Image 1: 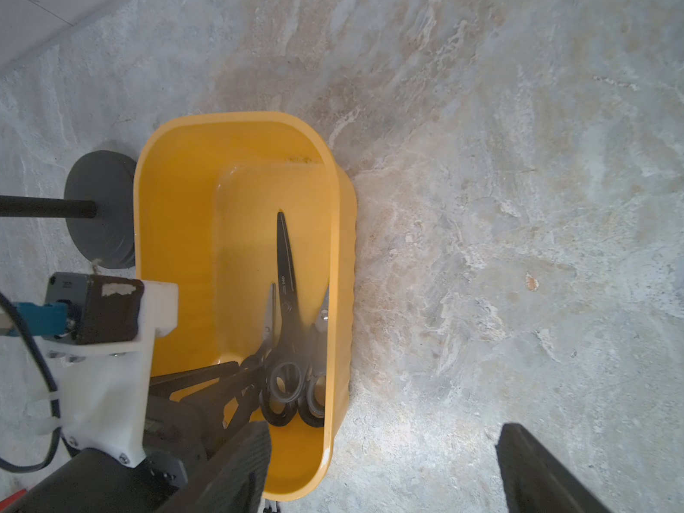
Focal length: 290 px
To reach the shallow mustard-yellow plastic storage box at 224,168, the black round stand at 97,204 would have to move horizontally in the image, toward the right.
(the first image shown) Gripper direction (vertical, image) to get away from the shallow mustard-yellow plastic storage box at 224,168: down.
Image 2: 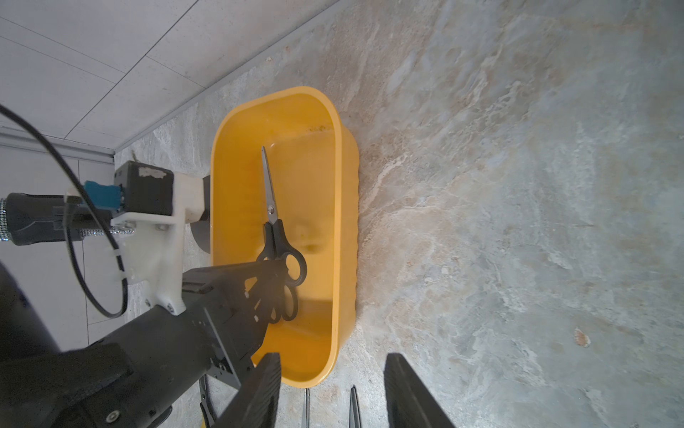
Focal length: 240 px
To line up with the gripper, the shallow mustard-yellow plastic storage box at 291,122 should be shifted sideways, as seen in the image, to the right.
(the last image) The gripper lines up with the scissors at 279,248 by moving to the left.
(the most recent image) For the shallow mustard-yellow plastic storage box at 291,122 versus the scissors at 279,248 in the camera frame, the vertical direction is up.
